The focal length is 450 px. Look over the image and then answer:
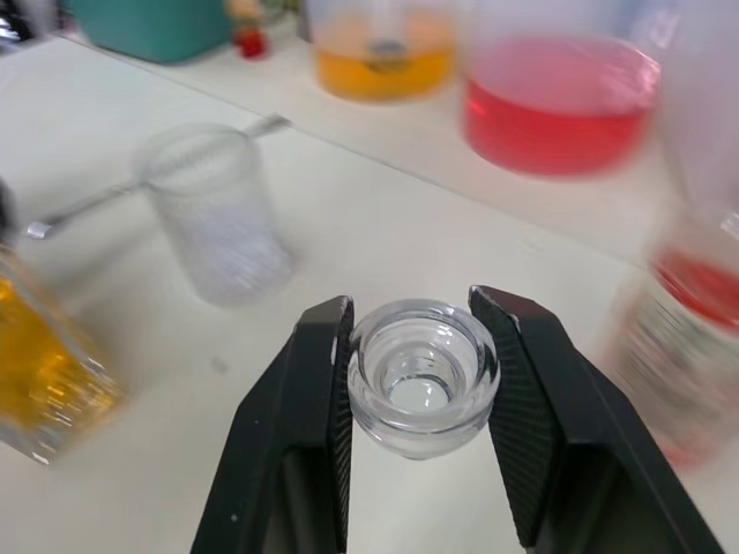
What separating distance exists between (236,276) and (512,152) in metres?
0.240

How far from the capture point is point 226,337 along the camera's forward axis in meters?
0.278

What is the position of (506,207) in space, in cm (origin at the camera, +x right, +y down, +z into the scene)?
(10.4, -5.2, 35.5)

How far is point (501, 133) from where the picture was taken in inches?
14.43

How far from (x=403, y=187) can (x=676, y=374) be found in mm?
252

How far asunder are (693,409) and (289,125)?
406mm

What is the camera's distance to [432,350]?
0.088 metres

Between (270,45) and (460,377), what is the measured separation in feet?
2.079

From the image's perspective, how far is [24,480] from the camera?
220 millimetres

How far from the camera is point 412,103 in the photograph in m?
0.483

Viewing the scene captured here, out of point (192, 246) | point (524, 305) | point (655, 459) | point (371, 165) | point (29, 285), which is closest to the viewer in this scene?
point (655, 459)

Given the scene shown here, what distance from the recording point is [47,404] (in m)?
0.221

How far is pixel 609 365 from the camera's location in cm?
20.6

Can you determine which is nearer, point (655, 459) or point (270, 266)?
point (655, 459)

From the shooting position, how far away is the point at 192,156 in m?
0.275

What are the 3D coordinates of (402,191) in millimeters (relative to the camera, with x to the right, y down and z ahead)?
(24, -67, 374)

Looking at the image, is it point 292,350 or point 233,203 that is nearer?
point 292,350

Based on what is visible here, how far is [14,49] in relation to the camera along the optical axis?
2.070 ft

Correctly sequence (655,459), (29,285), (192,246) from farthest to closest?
(192,246) > (29,285) > (655,459)

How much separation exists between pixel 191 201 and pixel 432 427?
0.199 meters

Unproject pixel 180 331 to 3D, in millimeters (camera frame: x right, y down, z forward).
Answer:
(-120, 37, 281)

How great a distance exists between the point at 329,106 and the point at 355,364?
44.9cm
